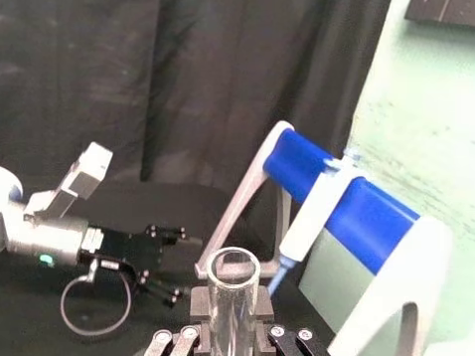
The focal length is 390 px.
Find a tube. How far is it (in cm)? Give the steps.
Location: (233, 267)
Edge pixels: (210, 313), (254, 313)
Size in pixels = 254 − 210 = 44 px
True size ≈ 1.8 cm
Distance from the camera = focal length × true size ÷ size in pixels = 390 × 1.8 ÷ 44 = 16.0 cm
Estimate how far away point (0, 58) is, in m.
0.743
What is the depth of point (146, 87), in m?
0.830
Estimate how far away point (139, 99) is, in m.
0.838
